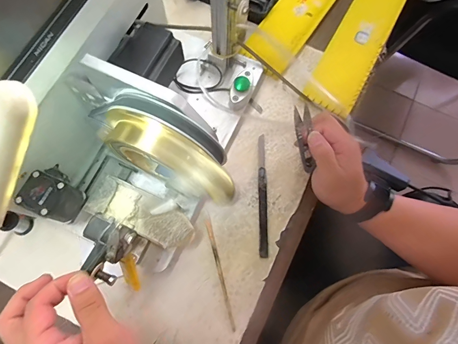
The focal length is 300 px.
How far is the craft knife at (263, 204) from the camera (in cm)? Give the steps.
Edges: (261, 135), (264, 258)
Physical size across the line of sight ≈ 17.9 cm
Size in pixels = √((264 − 261)² + (258 − 135)²) = 123 px
Depth = focal length × physical size ÷ size in pixels = 300 × 17.9 ÷ 123 = 43.7 cm
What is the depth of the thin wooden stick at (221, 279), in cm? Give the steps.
Edges: (207, 218), (234, 331)
Physical size across the line of sight ≈ 15.7 cm
Size in pixels = √((234 − 207)² + (331 − 218)²) = 116 px
Depth = focal length × physical size ÷ size in pixels = 300 × 15.7 ÷ 116 = 40.6 cm
